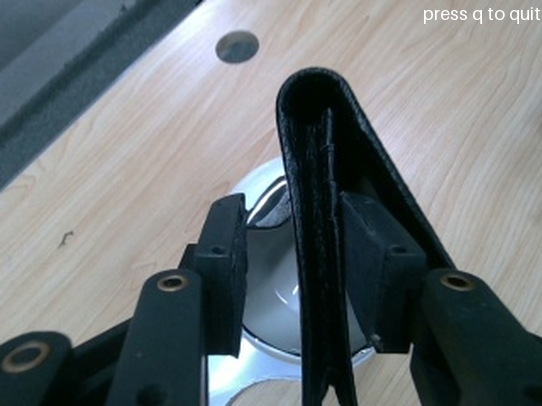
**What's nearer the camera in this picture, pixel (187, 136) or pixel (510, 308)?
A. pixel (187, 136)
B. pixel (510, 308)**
B. pixel (510, 308)

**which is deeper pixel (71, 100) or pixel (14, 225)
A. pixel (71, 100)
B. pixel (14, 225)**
A. pixel (71, 100)

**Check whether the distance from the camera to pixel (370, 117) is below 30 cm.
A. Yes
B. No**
B. No

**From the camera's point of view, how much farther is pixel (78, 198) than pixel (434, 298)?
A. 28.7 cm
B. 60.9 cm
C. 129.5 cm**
A. 28.7 cm

